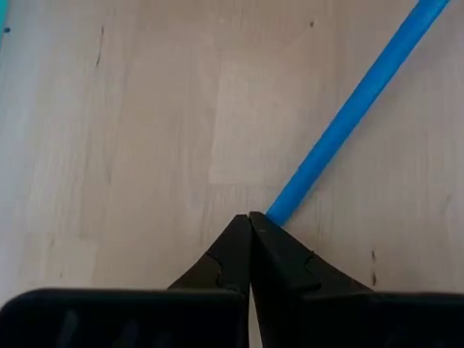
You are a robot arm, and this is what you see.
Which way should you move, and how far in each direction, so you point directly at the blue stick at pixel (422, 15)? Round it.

Right: 2 in, up: 3 in

